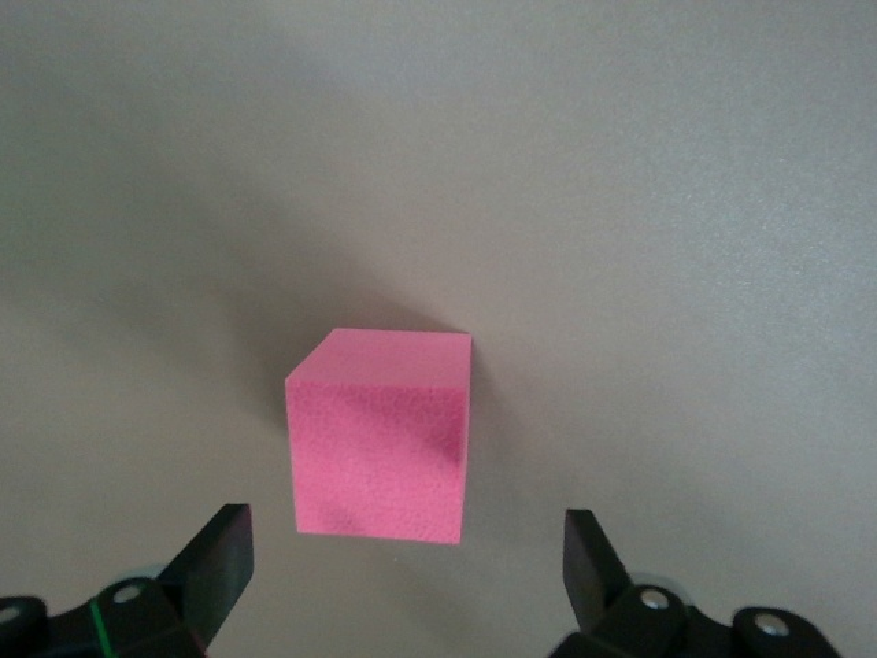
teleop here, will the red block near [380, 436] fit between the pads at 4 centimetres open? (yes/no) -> no
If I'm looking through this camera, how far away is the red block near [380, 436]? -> Roughly 16.9 centimetres.
